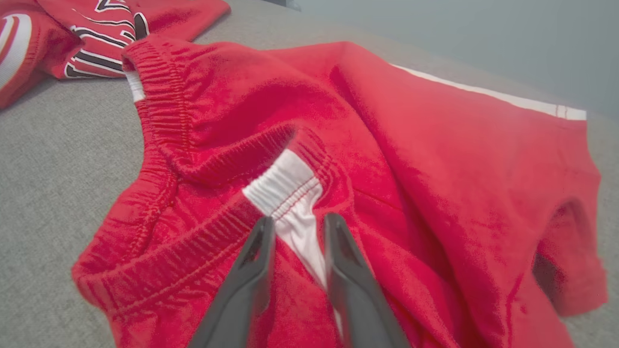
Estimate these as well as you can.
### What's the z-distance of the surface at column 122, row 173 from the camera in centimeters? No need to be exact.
15

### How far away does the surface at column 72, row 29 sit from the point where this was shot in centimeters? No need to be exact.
20

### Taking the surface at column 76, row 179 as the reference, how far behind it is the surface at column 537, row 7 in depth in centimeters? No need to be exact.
24

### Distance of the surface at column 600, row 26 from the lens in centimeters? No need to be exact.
36

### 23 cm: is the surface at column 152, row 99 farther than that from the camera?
no

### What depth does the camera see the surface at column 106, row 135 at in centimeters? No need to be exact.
17

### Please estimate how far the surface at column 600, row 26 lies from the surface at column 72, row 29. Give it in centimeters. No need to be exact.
56

